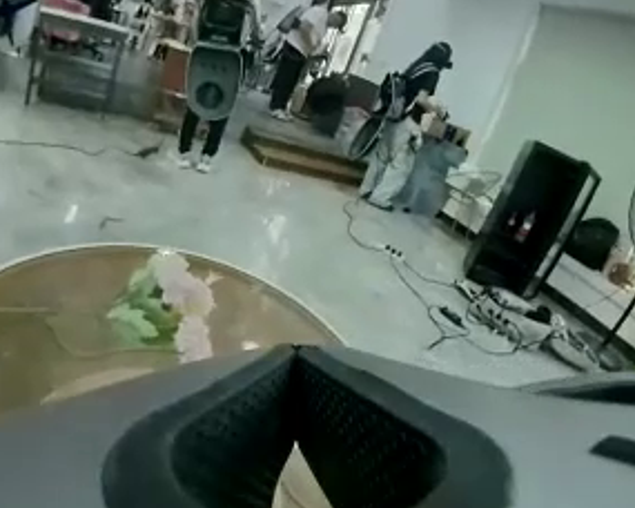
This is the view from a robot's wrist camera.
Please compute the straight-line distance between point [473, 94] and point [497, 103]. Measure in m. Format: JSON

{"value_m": 0.28}

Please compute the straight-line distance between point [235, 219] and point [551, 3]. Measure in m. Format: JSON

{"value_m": 3.43}

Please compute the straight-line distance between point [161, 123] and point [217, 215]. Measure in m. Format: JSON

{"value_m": 1.43}

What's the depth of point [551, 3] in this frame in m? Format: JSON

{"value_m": 2.24}

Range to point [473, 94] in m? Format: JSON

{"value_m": 3.07}

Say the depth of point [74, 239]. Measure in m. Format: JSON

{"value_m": 1.15}

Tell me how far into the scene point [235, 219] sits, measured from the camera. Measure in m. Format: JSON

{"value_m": 1.82}

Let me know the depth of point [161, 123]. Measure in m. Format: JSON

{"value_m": 2.56}

